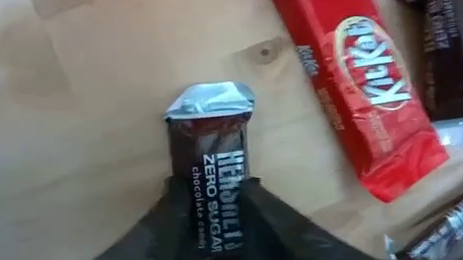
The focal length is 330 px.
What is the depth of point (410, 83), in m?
0.09
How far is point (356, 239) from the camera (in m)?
0.09
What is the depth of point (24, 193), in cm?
8.4
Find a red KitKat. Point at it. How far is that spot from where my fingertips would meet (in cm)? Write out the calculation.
Where the fingertips would meet: pixel (215, 194), depth ≈ 11.0 cm
Red KitKat: pixel (357, 72), depth ≈ 8.5 cm
Forward = object depth - fingertip depth = 8.5 - 11.0 = -2.5 cm
Right of the fingertips ≈ 3.4 cm
Down from the fingertips ≈ -3.6 cm
Total distance = sqrt(forward^2 + right^2 + down^2) = sqrt((-2.5)^2 + 3.4^2 + (-3.6)^2) = 5.5 cm
